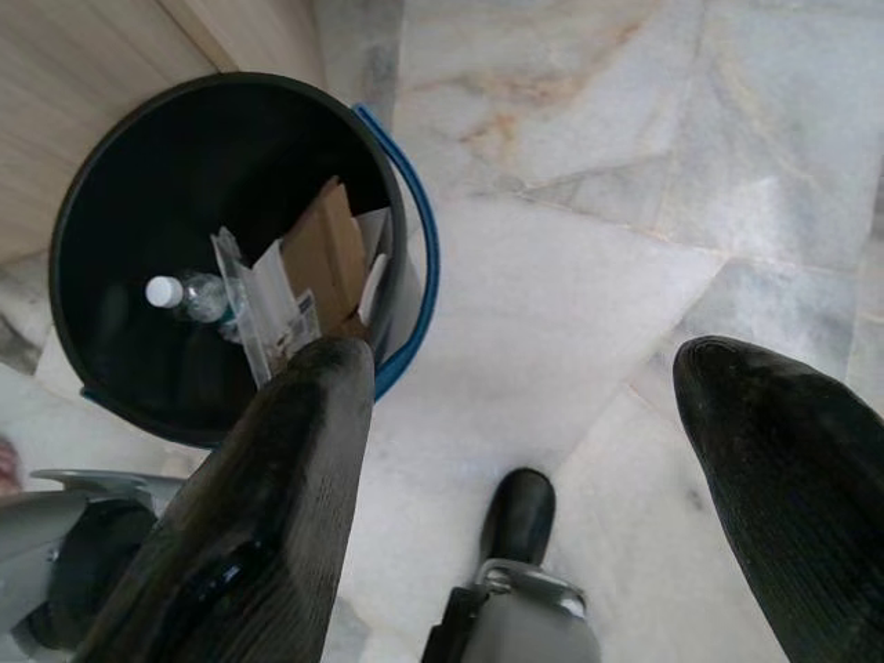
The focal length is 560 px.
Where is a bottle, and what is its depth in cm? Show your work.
Position in the image: (195, 296)
Opposite edges: (147, 298), (227, 298)
Size in pixels = 227 - 147 = 80 px
Physical size ≈ 7.8 cm
Distance from the camera = focal length * physical size / size in pixels = 560 * 7.8 / 80 = 54.6 cm
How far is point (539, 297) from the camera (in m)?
0.66
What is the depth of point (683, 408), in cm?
10.0
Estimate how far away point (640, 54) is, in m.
0.68
